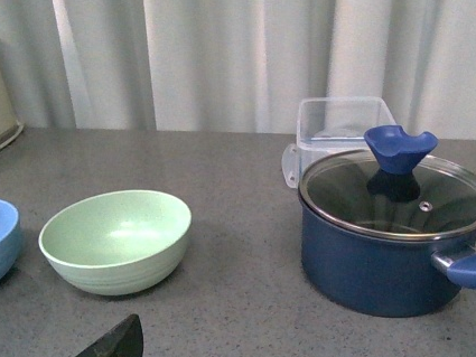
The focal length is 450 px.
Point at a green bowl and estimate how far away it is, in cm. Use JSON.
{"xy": [115, 243], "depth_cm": 45.8}
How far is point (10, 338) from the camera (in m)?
0.361
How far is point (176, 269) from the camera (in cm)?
44.1
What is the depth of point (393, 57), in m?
0.712
